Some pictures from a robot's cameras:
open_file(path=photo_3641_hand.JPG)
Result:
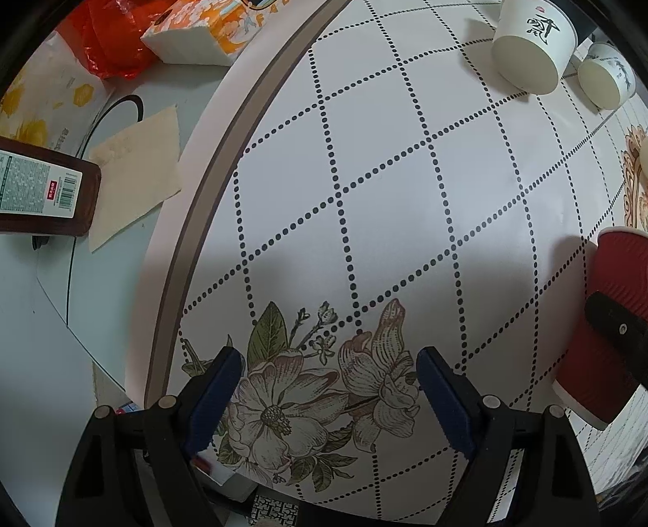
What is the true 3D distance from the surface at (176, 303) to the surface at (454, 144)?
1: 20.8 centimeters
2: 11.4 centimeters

1: 20.8 centimeters

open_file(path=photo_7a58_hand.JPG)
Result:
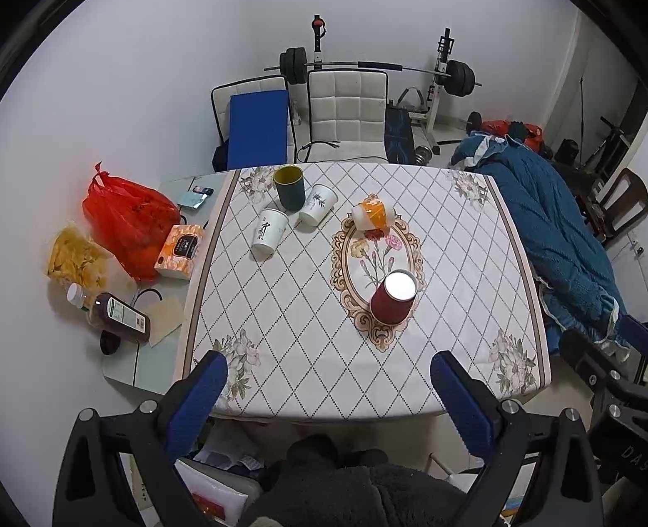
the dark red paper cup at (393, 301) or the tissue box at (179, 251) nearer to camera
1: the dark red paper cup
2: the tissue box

1: the dark red paper cup

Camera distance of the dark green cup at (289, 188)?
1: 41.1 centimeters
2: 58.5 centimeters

2: 58.5 centimeters

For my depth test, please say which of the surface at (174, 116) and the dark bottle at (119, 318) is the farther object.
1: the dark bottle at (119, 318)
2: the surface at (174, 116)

2: the surface at (174, 116)

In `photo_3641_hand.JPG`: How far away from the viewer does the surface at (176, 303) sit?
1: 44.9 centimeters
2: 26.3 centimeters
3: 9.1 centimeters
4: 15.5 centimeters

4: 15.5 centimeters

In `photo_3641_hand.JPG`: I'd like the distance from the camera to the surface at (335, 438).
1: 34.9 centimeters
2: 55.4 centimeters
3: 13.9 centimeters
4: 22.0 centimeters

3: 13.9 centimeters

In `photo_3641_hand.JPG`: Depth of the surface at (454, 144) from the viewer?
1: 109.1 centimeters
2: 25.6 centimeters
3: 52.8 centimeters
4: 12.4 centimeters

4: 12.4 centimeters

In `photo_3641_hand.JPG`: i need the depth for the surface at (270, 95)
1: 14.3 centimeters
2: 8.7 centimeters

1: 14.3 centimeters

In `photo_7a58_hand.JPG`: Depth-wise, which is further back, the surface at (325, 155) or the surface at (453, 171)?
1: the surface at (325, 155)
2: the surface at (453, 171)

1: the surface at (325, 155)

